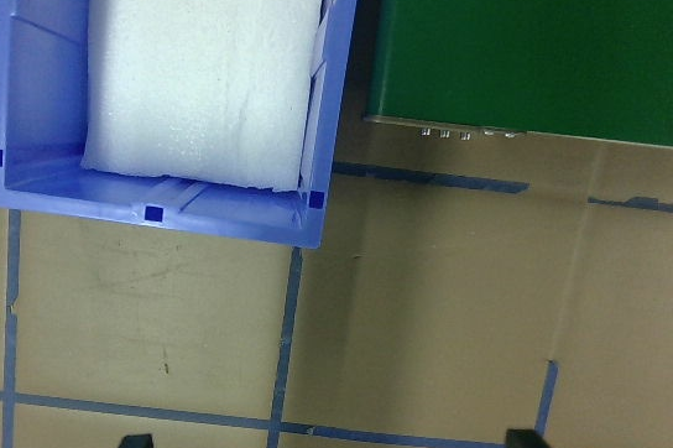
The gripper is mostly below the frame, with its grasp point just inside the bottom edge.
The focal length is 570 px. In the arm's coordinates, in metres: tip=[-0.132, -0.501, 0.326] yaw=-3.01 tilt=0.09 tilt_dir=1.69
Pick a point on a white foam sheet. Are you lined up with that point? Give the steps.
White foam sheet: at (201, 35)
Spot straight below the gripper: (295, 234)
Gap right in the picture: about -0.070 m
Gap up in the picture: about 0.156 m
Picture right, in the arm's axes = (cos(yaw), sin(yaw)) = (cos(-3.01), sin(-3.01)) = (-0.991, -0.131)
Picture up, in the arm's axes = (-sin(yaw), cos(yaw)) = (0.131, -0.991)
Move = gap right * picture right + gap up * picture up = -0.070 * (-0.991, -0.131) + 0.156 * (0.131, -0.991) = (0.090, -0.145) m
New position = tip + move = (-0.132, -0.501) + (0.090, -0.145) = (-0.042, -0.646) m
Length of the move = sqrt(0.090^2 + (-0.145)^2) = 0.171 m
Lined up (within 0.02 m)? 0.171 >= 0.02, so no
